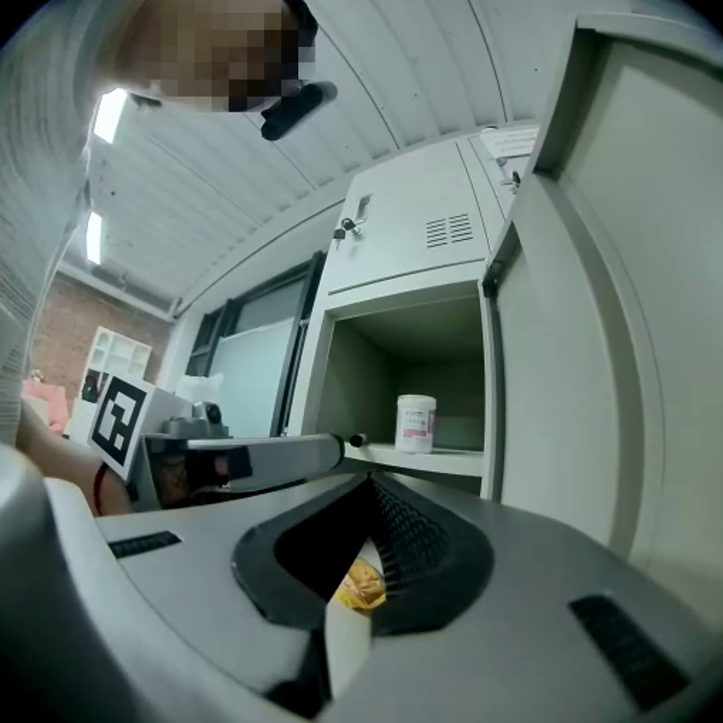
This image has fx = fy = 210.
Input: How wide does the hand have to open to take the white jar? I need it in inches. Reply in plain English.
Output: The physical width of the white jar comes out to 2.0 inches.
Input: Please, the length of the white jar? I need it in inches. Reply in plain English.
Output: The overall length of the white jar works out to 3.0 inches.
